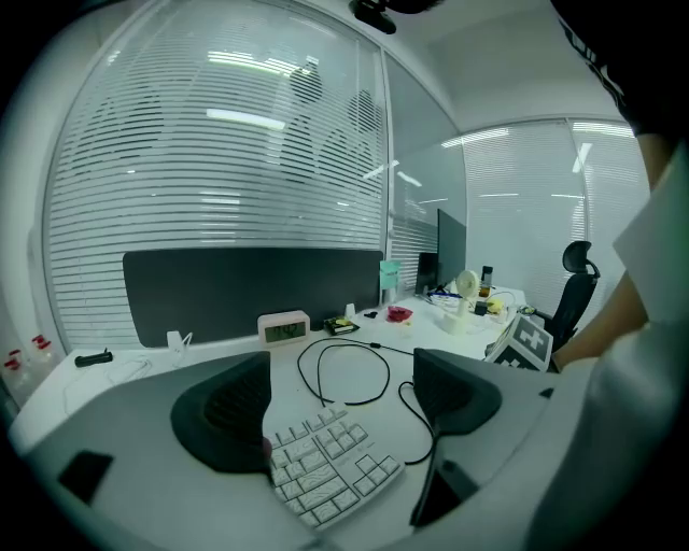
[request] For this image, is the camera closer to the surface at (307,336) or not, when compared with the surface at (401,150)?
[reply] yes
[request] So how far away from us is the surface at (322,266) in this picture? Give it in centimeters. Tell me briefly.
[reply] Estimated at 50.5 cm.
[request] does the surface at (438,151) sit closer to the lens than the surface at (206,265) does
[reply] no
[request] Compare the depth of the surface at (362,198) and the surface at (466,184). Which is farther? Answer in a sentence.
[reply] The surface at (466,184) is the more distant one.
